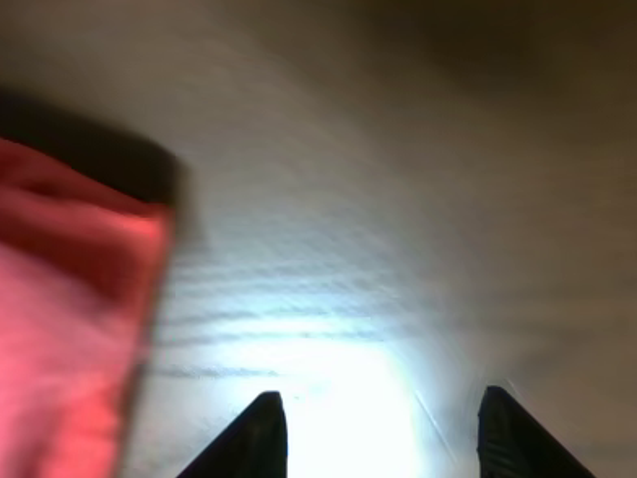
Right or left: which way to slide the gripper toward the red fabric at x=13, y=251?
left
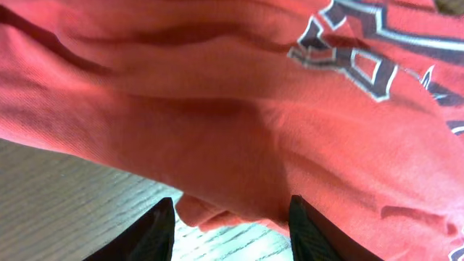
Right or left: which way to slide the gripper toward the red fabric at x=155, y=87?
left
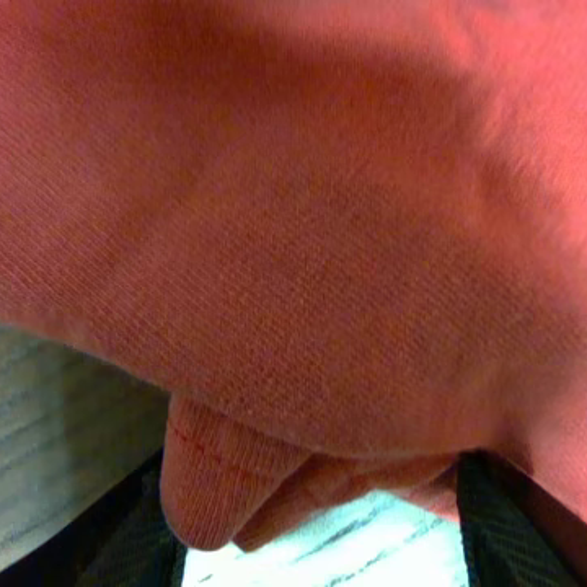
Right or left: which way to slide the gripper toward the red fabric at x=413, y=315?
right
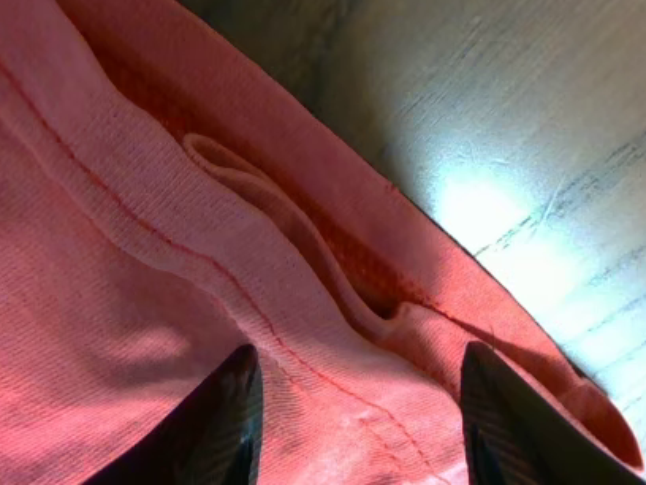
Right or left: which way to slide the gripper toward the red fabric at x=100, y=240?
left
